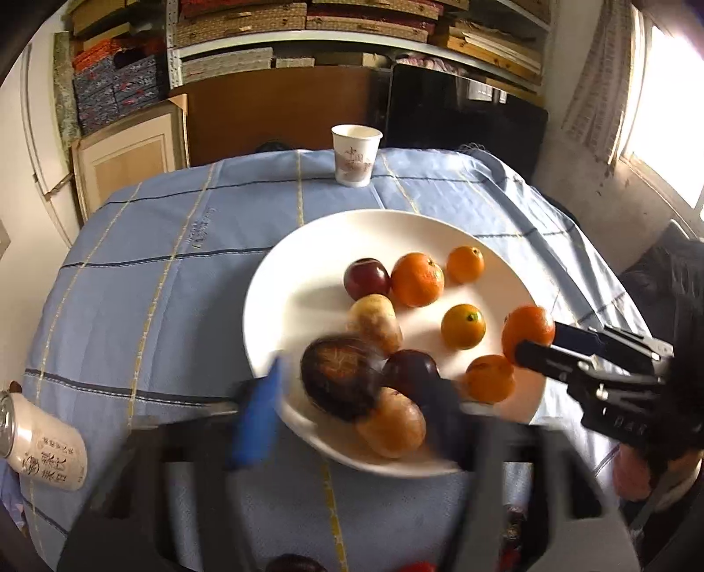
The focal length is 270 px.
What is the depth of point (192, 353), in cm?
19.7
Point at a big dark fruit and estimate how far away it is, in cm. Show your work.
Position in the image: (365, 276)
Endpoints: (343, 281), (388, 274)
Size in pixels = sqrt((388 - 343)^2 + (281 - 274)^2) = 46 px
Real size ≈ 3.6 cm
Depth = focal length * real size / size in pixels = 270 * 3.6 / 46 = 21.1 cm
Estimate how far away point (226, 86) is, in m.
0.794
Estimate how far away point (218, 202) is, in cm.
34.5
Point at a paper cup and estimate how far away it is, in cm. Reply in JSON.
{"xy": [355, 144], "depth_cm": 33.6}
